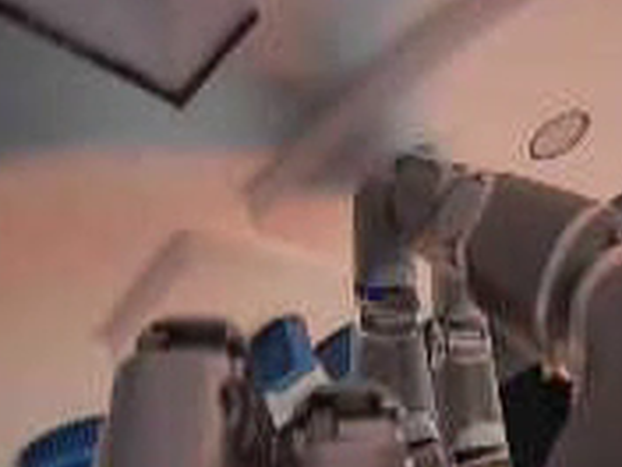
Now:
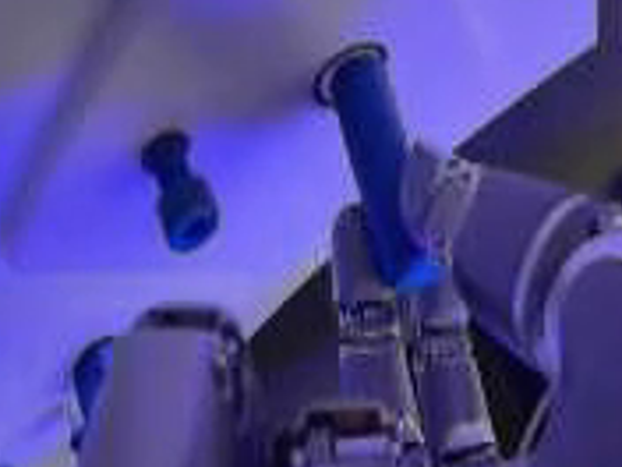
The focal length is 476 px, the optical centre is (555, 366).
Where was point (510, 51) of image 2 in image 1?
out of view
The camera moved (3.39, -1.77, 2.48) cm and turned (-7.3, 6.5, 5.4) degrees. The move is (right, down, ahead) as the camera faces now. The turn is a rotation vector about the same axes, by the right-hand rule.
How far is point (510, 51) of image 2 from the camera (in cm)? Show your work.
In image 1: out of view, so can't triangulate
Estimated depth ≈ 16.5 cm
